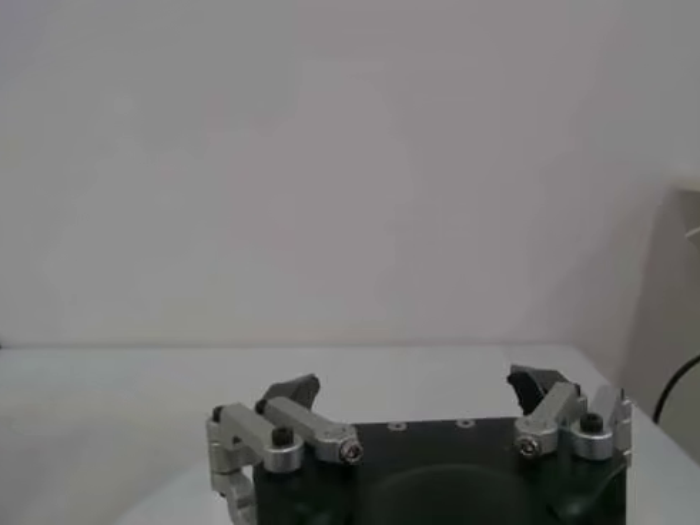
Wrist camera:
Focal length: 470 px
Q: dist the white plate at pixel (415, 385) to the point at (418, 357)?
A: 2.9 inches
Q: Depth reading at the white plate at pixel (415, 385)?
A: 19.5 inches
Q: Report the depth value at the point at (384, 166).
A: 21.5 inches
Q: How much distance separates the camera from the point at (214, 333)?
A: 23.9 inches
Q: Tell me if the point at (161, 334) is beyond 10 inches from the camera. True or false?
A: True
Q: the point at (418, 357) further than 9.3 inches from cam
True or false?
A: True
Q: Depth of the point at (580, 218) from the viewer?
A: 21.6 inches
